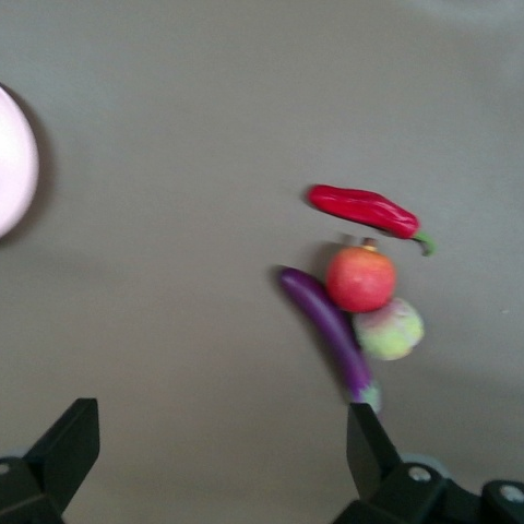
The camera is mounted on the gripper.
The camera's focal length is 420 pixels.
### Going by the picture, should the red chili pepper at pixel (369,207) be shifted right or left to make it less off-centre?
left

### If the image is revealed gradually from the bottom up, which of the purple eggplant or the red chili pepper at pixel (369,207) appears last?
the red chili pepper

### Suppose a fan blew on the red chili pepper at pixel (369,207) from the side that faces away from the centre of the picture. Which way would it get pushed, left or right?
left

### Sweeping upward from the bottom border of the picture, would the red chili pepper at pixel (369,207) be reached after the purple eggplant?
yes

